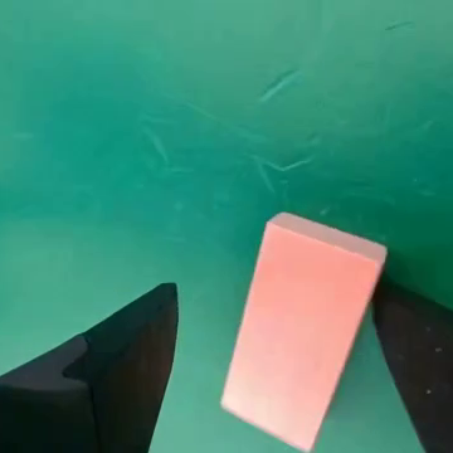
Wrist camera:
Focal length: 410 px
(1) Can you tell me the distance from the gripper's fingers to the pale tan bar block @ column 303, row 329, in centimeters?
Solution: 1.3
